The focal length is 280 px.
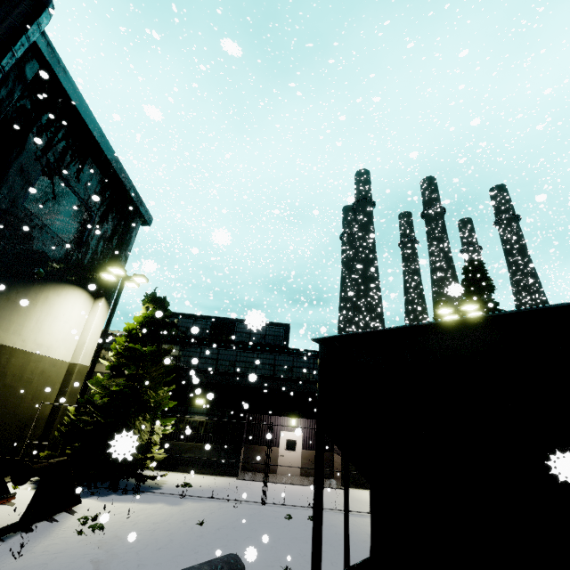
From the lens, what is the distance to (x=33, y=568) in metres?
6.14

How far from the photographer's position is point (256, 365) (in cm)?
1930

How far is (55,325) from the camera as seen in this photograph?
14.0 m

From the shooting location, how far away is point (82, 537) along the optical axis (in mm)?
7723

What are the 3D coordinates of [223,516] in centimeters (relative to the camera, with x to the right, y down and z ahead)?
(-224, 835, 1030)

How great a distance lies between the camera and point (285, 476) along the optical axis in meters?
17.8

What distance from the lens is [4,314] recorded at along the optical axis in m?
11.3

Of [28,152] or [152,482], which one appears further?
[152,482]

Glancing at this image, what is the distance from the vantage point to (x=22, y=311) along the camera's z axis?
1213cm

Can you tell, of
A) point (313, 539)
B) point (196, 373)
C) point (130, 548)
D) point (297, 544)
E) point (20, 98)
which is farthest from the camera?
point (196, 373)

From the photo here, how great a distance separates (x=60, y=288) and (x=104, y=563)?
11966 mm

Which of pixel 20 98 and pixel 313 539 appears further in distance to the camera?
pixel 20 98

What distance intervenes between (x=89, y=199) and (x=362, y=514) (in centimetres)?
2022

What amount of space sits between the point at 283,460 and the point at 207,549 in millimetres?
12053

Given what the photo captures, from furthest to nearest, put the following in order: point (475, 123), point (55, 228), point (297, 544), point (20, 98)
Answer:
point (55, 228) > point (20, 98) > point (297, 544) > point (475, 123)

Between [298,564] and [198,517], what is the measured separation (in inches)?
171

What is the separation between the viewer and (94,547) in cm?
728

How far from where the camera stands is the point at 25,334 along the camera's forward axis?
12.4m

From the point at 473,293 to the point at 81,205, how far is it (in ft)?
108

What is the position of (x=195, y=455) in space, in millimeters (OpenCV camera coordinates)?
(-5285, 10071, 16828)

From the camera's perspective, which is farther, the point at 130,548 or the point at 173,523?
the point at 173,523

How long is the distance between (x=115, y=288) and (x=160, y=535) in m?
13.9

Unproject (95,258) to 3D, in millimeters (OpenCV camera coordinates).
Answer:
(-10967, -1523, 16516)
